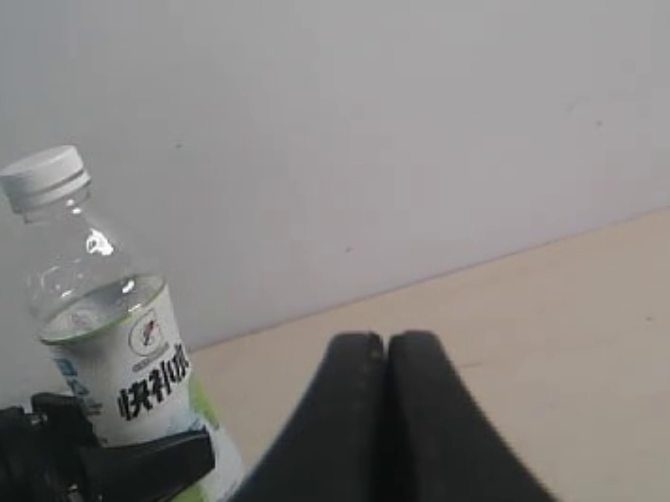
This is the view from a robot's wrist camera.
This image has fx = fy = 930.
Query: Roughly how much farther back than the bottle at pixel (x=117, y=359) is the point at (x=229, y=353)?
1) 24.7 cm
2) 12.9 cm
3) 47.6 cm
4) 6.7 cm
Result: 1
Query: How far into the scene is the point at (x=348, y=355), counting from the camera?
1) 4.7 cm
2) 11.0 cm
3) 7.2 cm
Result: 2
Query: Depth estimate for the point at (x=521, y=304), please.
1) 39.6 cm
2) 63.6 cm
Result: 2
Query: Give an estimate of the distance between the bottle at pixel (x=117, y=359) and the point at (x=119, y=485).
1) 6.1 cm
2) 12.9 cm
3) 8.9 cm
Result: 1
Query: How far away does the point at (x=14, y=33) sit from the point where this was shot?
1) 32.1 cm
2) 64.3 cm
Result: 2
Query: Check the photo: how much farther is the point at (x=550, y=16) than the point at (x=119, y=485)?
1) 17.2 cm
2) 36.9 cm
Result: 1
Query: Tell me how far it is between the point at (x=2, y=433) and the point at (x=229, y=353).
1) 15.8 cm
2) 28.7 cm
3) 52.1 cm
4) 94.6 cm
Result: 2
